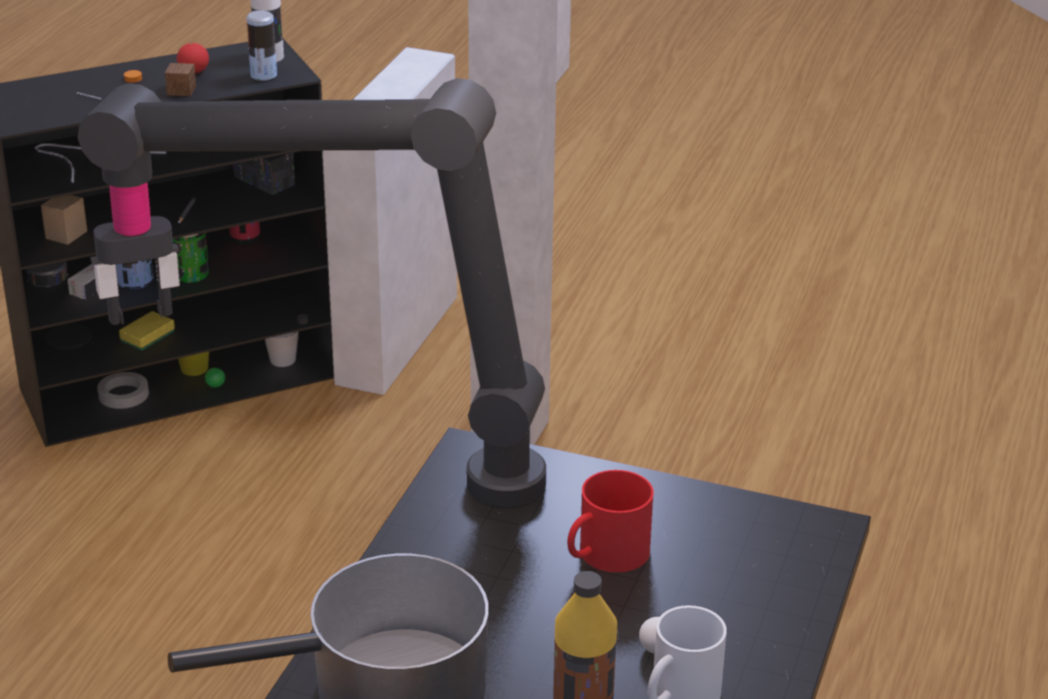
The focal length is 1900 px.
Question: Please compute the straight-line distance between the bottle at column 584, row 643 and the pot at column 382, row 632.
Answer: approx. 0.32 m

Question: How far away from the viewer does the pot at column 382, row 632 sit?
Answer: approx. 2.27 m

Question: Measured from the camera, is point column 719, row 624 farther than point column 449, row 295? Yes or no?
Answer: no

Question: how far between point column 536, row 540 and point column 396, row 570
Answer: approx. 0.26 m

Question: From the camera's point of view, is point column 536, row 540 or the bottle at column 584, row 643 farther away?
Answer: point column 536, row 540

